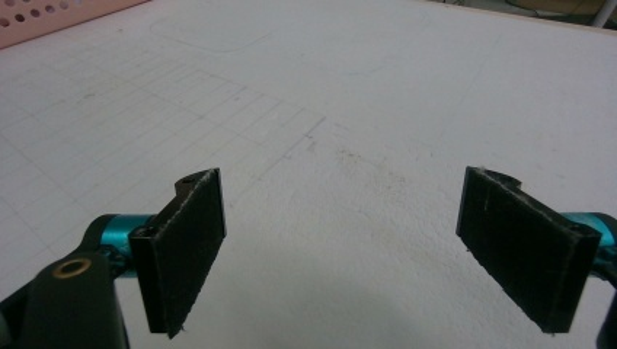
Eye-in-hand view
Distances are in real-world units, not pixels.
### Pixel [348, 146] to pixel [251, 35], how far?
0.200 m.

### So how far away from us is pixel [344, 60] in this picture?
0.286 m.

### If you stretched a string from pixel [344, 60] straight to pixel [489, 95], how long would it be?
0.123 m.

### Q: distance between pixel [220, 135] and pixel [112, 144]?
0.074 m.

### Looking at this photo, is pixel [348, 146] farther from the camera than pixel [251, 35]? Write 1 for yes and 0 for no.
0

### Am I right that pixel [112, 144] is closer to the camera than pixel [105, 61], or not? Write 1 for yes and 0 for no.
1

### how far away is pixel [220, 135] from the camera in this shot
0.218 m.

